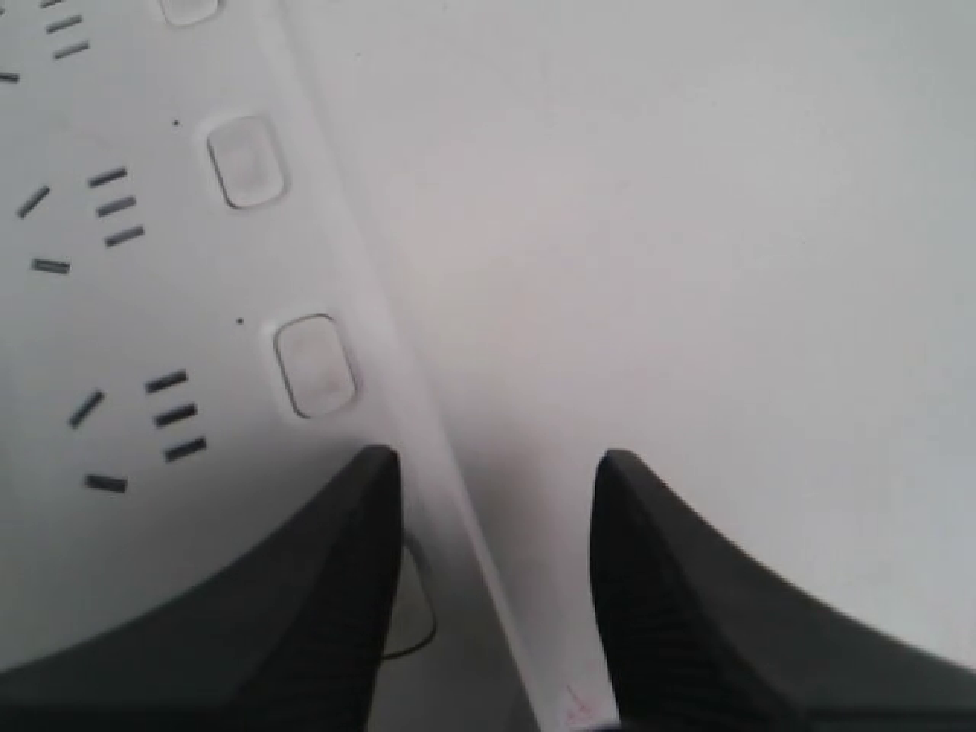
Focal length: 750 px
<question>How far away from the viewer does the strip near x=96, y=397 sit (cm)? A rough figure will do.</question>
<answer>It's roughly 13cm from the lens.</answer>
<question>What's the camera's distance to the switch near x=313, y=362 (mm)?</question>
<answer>Approximately 135mm.</answer>
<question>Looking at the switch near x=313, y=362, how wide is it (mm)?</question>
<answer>I'd estimate 11mm.</answer>
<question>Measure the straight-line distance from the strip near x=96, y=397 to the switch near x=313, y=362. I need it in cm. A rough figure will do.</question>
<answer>My estimate is 4cm.</answer>
